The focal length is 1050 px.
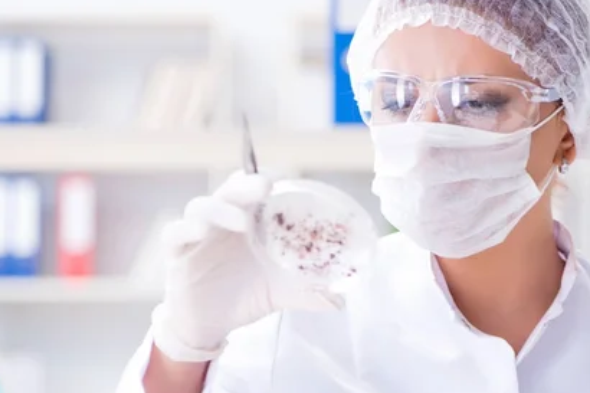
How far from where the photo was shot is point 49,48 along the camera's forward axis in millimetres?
3971

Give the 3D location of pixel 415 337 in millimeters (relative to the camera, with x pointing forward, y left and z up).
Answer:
(1327, -152, -179)

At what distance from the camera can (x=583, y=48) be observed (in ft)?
4.44

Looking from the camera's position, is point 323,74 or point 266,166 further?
point 323,74

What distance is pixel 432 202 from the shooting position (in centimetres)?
127

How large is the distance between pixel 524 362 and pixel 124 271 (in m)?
2.85

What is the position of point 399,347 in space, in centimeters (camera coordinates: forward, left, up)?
(132, -13, -19)

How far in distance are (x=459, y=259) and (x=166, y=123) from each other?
2.33 metres

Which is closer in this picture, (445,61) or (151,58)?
(445,61)

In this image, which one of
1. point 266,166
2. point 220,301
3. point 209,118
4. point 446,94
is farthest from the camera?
point 209,118

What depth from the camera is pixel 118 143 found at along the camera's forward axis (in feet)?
5.52

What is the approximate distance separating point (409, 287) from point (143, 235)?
8.87 ft

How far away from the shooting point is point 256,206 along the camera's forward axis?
0.98m

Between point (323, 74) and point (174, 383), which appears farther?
point (323, 74)

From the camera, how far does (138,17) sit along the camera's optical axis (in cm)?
378

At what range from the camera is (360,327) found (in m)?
1.34

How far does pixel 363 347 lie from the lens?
1323 millimetres

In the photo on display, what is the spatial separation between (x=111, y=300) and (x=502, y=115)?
9.14 feet

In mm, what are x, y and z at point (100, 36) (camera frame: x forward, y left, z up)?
(3973, 732, 600)

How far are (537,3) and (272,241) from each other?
0.53 meters

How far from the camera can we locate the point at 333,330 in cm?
134

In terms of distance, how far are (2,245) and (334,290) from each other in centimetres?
283

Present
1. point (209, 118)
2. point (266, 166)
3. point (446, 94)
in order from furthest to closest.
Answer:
point (209, 118)
point (266, 166)
point (446, 94)
